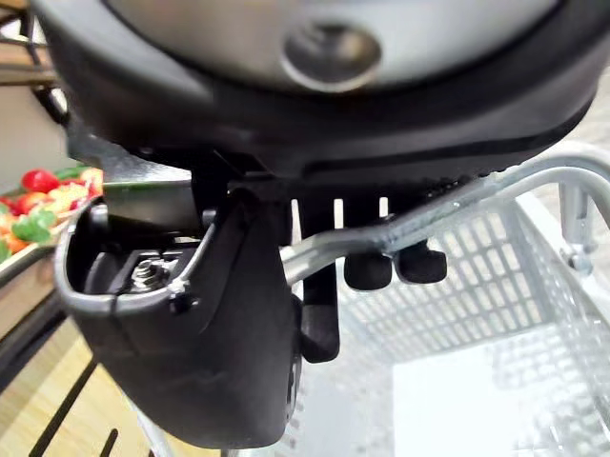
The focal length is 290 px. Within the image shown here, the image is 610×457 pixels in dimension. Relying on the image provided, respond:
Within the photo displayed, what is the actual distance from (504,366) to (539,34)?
0.352 meters

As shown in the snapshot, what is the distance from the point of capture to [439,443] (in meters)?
0.297

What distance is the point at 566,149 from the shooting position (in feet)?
0.322

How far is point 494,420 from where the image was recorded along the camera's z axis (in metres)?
0.283

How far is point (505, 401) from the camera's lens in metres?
0.285

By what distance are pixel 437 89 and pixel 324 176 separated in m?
0.025

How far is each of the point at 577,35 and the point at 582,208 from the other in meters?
0.112

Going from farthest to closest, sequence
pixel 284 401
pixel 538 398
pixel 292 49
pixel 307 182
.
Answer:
1. pixel 538 398
2. pixel 284 401
3. pixel 307 182
4. pixel 292 49

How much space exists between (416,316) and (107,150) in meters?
0.342

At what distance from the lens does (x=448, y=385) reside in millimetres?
322

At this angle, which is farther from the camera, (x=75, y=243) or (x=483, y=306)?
(x=483, y=306)

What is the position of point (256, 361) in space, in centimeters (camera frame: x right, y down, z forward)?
(-1.3, 3.1, 6.9)

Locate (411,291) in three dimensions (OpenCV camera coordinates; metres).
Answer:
(0.112, 0.067, 0.322)

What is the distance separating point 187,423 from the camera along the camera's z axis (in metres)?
0.065

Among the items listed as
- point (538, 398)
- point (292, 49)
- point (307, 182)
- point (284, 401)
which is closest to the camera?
point (292, 49)

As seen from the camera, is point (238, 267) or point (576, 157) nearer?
point (238, 267)

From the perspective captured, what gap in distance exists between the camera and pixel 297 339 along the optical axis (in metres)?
0.107

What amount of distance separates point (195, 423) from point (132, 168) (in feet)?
0.187

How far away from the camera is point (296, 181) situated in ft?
0.207

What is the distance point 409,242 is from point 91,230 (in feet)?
0.325

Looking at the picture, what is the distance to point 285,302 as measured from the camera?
86 mm

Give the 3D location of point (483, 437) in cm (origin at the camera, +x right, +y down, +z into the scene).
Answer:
(16.9, 20.1, 28.0)

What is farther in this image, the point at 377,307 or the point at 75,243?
the point at 377,307
